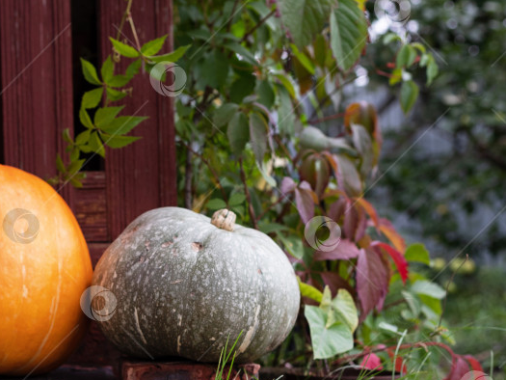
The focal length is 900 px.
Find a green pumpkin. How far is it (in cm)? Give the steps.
Location: (193, 288)
Edge pixels: (93, 283), (299, 294)
Apparent size = √((299 − 93)² + (294 − 283)²) = 206 px
Physical size ≈ 18.8 cm
Distance = focal length × physical size ÷ apparent size = 900 × 18.8 ÷ 206 = 82.1 cm
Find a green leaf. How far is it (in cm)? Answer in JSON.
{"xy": [347, 31], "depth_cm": 89.8}
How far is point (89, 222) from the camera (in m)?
1.002
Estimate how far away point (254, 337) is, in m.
0.817
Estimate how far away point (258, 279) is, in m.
0.816
